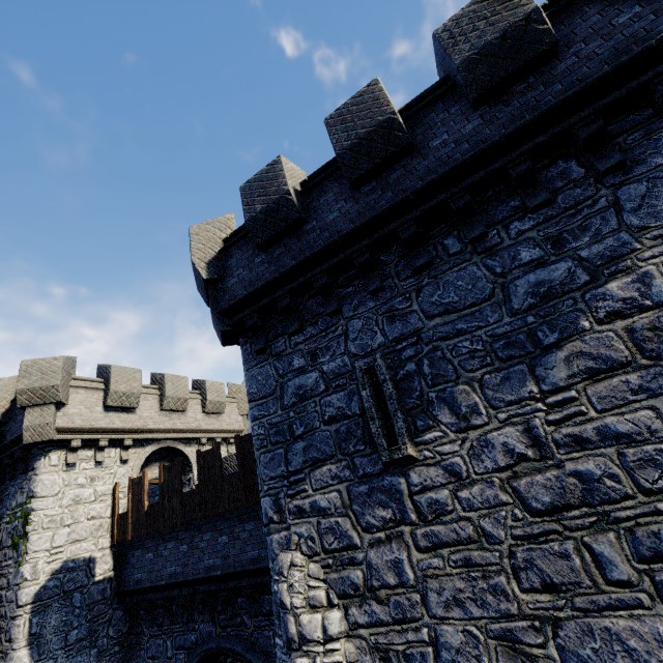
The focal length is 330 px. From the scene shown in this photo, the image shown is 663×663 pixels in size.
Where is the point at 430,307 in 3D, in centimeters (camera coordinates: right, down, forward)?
(177, -44, 593)

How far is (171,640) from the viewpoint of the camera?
36.2 feet

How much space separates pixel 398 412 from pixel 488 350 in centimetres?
177

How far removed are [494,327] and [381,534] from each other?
379 cm

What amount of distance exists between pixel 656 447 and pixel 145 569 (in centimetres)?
1491

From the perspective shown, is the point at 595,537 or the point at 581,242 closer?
the point at 595,537

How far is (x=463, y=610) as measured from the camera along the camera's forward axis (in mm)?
4574

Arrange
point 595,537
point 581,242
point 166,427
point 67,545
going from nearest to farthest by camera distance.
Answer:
1. point 595,537
2. point 581,242
3. point 67,545
4. point 166,427

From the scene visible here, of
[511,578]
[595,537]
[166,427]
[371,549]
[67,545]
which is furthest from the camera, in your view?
[166,427]

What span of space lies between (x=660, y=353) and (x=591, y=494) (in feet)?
6.54

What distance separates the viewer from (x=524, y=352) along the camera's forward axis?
499 centimetres

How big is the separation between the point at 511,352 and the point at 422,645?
441cm

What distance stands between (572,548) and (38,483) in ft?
51.8

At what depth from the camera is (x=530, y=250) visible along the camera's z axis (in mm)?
5309

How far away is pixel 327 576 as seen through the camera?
18.5 feet

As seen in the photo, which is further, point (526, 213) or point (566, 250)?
point (526, 213)

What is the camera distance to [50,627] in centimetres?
1047

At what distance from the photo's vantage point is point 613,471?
4152 millimetres

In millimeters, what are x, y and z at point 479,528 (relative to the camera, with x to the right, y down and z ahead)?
(2103, 2811, 4723)

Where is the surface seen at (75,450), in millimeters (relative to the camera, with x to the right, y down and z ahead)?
(-9994, 4624, 12922)

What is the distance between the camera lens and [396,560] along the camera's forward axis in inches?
203

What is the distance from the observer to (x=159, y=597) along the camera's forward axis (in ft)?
36.9

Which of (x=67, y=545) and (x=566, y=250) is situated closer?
(x=566, y=250)
